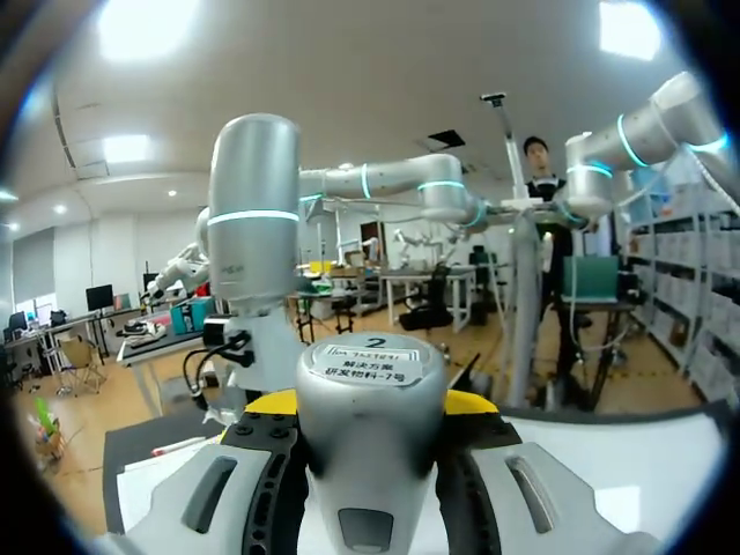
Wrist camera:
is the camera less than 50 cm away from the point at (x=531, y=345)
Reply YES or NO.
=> NO
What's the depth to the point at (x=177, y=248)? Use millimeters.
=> Depth: 3445 mm.
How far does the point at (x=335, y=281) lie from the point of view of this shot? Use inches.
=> Close to 175 in.
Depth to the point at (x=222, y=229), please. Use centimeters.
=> The point at (x=222, y=229) sits about 19 cm away.
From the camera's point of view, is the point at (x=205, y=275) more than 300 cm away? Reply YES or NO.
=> NO
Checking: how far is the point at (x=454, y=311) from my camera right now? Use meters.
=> The camera is 3.04 m from the point at (x=454, y=311).
